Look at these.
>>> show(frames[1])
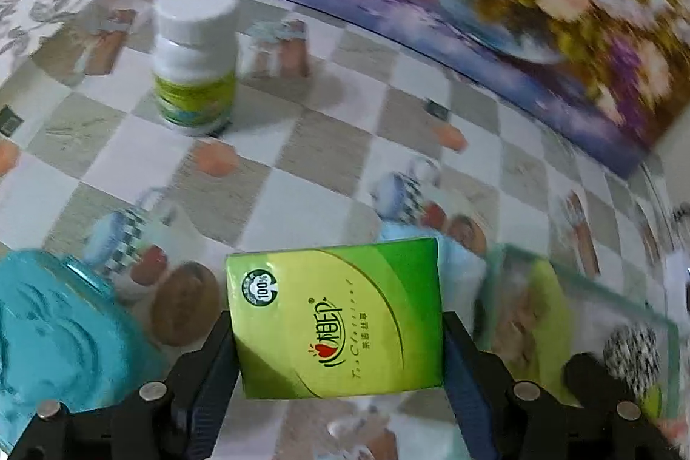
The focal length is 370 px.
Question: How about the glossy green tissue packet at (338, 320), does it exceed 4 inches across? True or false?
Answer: False.

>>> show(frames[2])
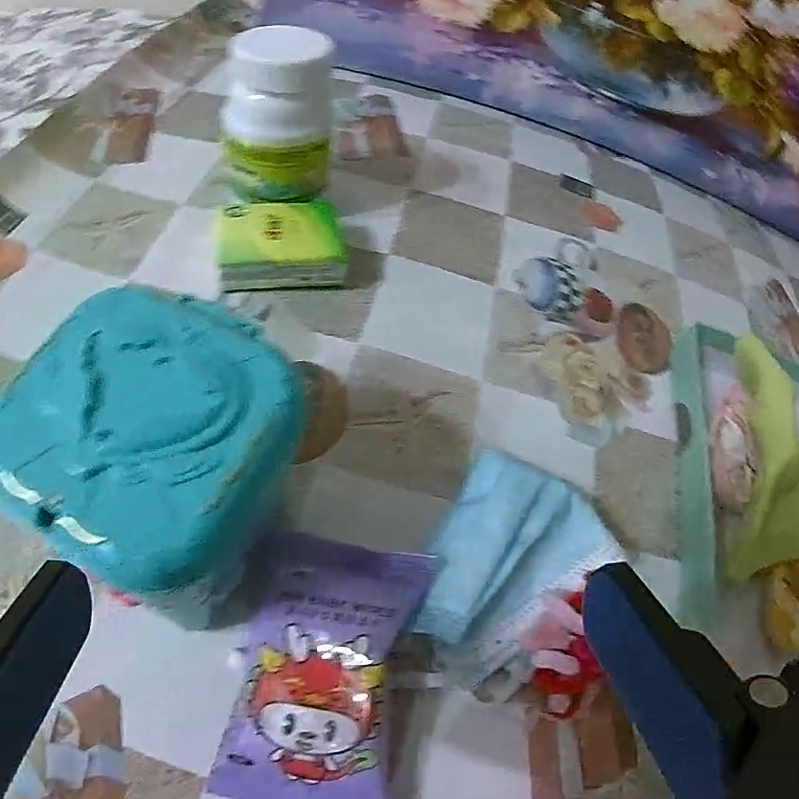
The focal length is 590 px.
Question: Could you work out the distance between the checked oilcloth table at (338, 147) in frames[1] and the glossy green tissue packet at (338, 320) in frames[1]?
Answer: 7.8 inches.

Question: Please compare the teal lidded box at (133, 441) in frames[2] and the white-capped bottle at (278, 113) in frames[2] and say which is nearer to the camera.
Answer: The teal lidded box.

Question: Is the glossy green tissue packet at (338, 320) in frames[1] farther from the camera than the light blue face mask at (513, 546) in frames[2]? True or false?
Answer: False.

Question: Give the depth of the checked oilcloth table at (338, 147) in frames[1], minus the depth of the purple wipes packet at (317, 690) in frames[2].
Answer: 4.2 inches.

